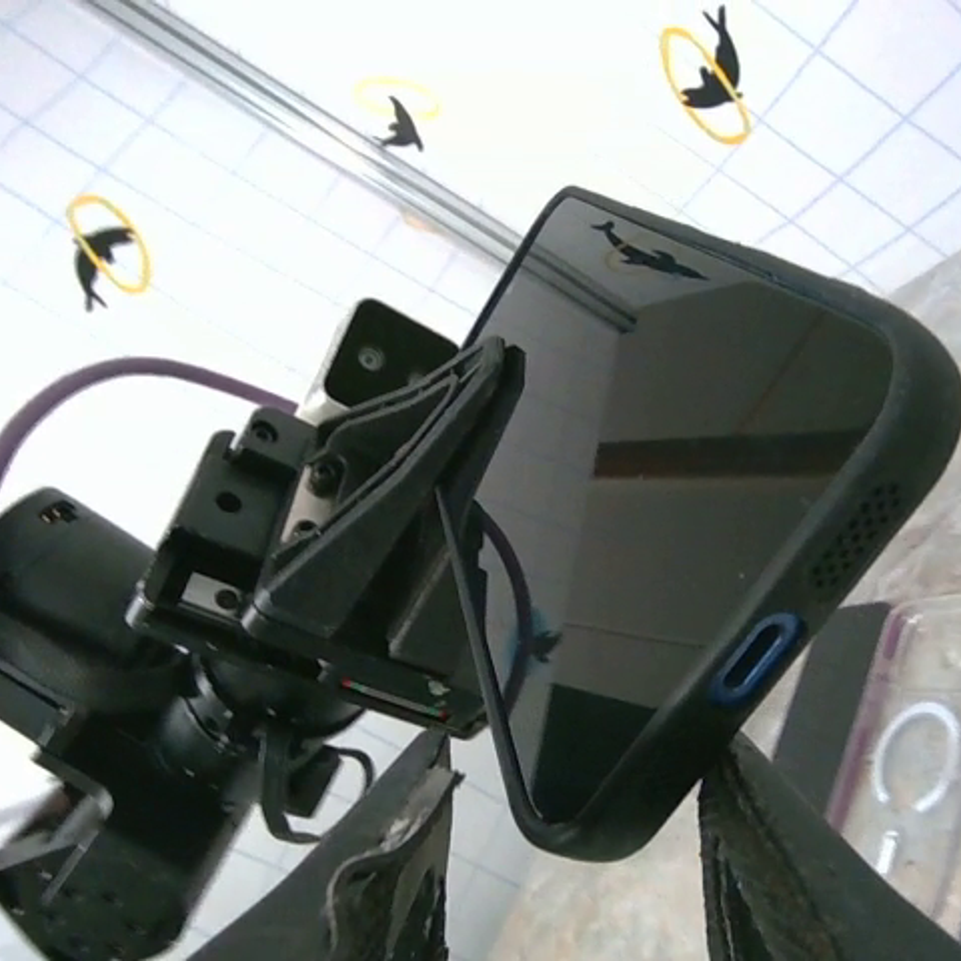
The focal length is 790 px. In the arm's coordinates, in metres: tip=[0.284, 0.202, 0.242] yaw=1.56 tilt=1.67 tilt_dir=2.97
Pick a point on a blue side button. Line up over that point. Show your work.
Blue side button: pixel (779, 631)
Going straight down, the gripper lands at: (579, 768)
Error right in the image ≈ 0.030 m
Error up in the image ≈ -0.011 m (as if seen from straight overhead; perspective puts the point's pixel above the landing spot)
Image right, in the arm's axes = (cos(yaw), sin(yaw)) = (cos(1.56), sin(1.56)) = (0.011, 1.000)
Image up, in the arm's axes = (-sin(yaw), cos(yaw)) = (-1.000, 0.011)
Move = error right × image right + error up × image up = 0.030 × (0.011, 1.000) + (-0.011) × (-1.000, 0.011) = (0.011, 0.030) m
New position = tip + move = (0.284, 0.202) + (0.011, 0.030) = (0.295, 0.232) m
Length of the move = √(0.011² + 0.030²) = 0.032 m
Lined up to begin with (within 0.02 m)? 0.032 ≥ 0.02, so no
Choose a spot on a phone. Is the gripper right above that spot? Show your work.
Phone: pixel (735, 421)
Going straight down, the gripper lands at: (579, 768)
Error right in the image ≈ 0.044 m
Error up in the image ≈ 0.009 m
Image right, in the arm's axes = (cos(yaw), sin(yaw)) = (cos(1.56), sin(1.56)) = (0.011, 1.000)
Image up, in the arm's axes = (-sin(yaw), cos(yaw)) = (-1.000, 0.011)
Move = error right × image right + error up × image up = 0.044 × (0.011, 1.000) + 0.009 × (-1.000, 0.011) = (-0.009, 0.044) m
New position = tip + move = (0.284, 0.202) + (-0.009, 0.044) = (0.275, 0.246) m
Length of the move = √((-0.009)² + 0.044²) = 0.045 m
Lined up (within 0.02 m)? 0.045 ≥ 0.02, so no
